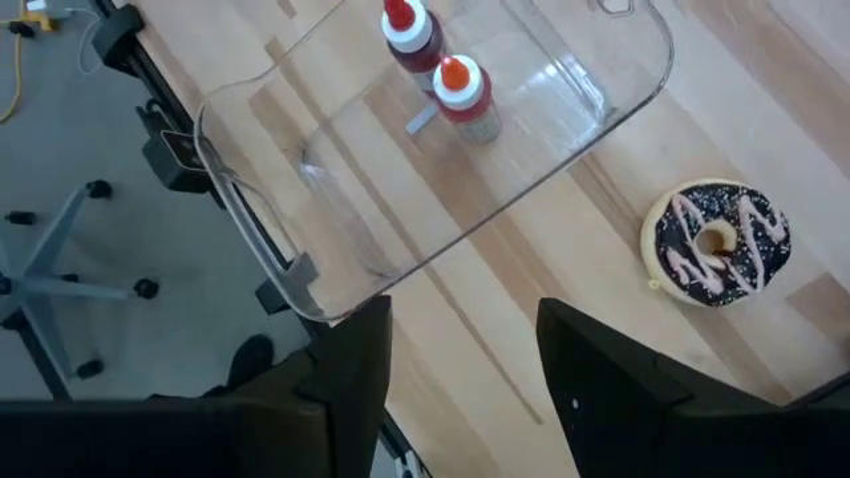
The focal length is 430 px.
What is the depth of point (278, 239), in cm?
38.8
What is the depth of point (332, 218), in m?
0.373
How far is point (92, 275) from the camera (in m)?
1.539
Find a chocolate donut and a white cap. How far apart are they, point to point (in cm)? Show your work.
Chocolate donut: pixel (709, 274), depth ≈ 27.3 cm
White cap: pixel (458, 100), depth ≈ 24.2 cm
Difference across the image ≈ 19.0 cm
Depth difference = 27.3 − 24.2 = 3.1 cm
Total distance = √(difference across the image² + depth difference²) = √(19.0² + 3.1²) = 19.3 cm
